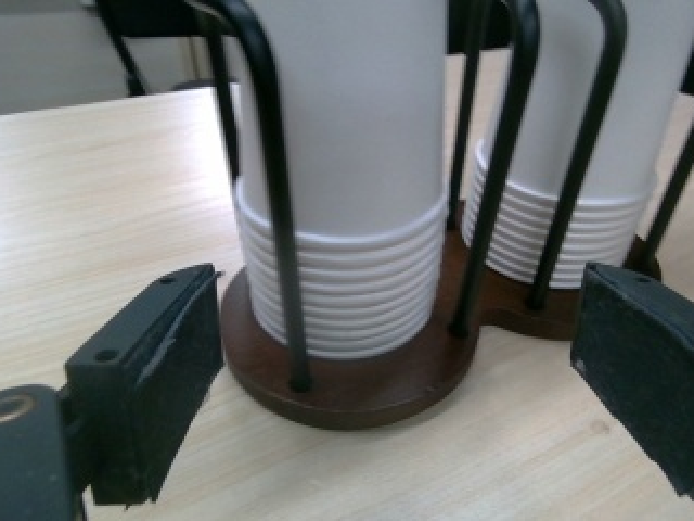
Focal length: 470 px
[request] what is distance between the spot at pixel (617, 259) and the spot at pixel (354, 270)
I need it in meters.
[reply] 0.127 meters.
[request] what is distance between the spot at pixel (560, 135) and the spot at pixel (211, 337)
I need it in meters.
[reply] 0.147 meters.
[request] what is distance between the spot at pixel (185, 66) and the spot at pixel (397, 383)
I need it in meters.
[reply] 1.495 meters.
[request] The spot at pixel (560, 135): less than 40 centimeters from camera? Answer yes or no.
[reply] Yes.
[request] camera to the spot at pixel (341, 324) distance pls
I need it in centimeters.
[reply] 16.3 centimeters.
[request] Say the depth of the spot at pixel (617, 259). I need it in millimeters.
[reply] 203 millimeters.
